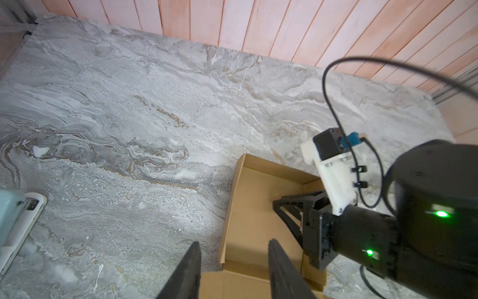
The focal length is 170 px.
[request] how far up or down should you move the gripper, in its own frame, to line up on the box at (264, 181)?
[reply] down by 10.2 centimeters
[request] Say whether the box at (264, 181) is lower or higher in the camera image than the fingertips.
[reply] higher
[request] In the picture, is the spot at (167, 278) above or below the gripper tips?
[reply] below
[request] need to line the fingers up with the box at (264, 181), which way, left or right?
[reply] right
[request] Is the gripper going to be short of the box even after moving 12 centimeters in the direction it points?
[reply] yes
